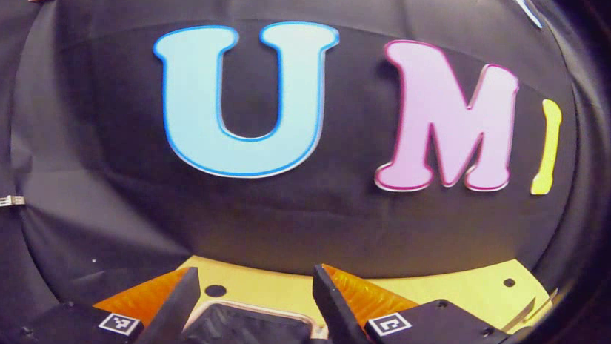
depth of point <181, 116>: 37.0 cm
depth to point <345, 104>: 37.5 cm
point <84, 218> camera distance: 40.4 cm
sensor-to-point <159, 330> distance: 5.9 cm
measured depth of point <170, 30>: 31.5 cm
